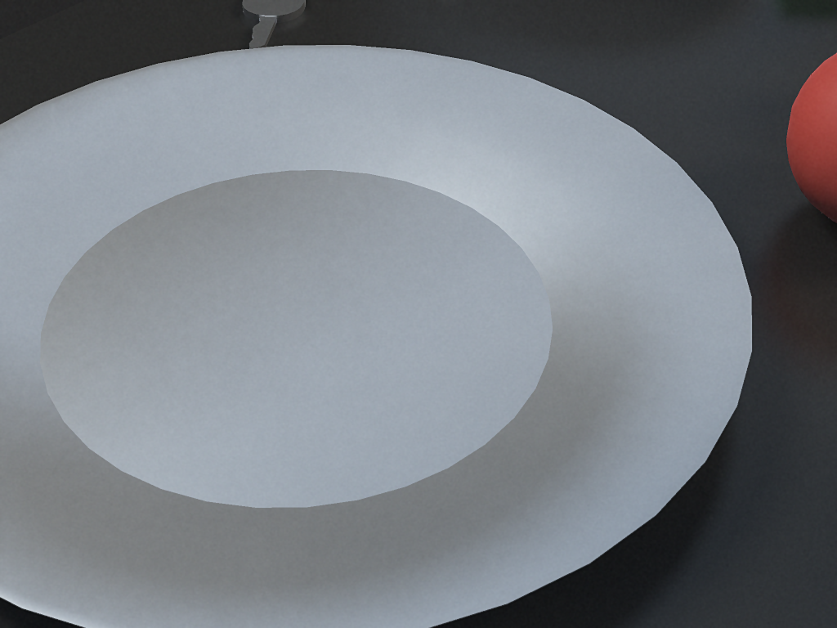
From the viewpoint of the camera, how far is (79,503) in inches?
13.83

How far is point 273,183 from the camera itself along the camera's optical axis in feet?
1.512

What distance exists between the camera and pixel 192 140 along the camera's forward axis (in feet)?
1.541

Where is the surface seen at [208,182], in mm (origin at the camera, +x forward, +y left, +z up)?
(461, 67, 42)

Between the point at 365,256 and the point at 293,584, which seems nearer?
the point at 293,584

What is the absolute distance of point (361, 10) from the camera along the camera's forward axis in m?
0.554

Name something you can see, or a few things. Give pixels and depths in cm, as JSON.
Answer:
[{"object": "plate", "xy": [343, 340], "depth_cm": 40.4}]

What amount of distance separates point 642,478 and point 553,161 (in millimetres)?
140

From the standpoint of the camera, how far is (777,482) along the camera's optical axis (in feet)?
1.207

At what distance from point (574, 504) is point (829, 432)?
0.083 metres

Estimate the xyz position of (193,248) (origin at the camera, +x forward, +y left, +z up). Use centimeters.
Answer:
(43.6, 6.8, 2.0)

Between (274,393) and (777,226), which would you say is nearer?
(274,393)

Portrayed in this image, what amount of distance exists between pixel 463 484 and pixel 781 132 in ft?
0.656

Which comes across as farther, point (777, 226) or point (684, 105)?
point (684, 105)

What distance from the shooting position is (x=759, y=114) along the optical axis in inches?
19.56

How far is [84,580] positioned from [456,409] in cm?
10.9

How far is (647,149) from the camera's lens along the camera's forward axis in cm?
44.8

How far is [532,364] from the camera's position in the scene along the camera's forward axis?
396mm
